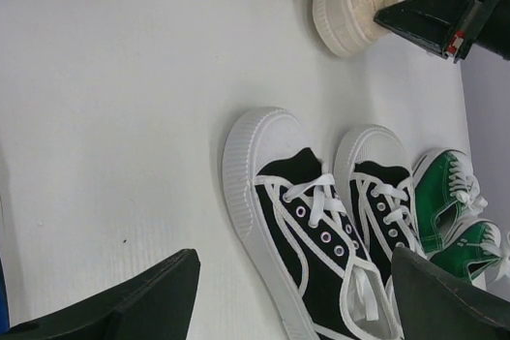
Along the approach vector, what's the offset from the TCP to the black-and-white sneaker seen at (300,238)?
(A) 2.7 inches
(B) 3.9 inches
B

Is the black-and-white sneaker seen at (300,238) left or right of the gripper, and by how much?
0.2 inches to the right

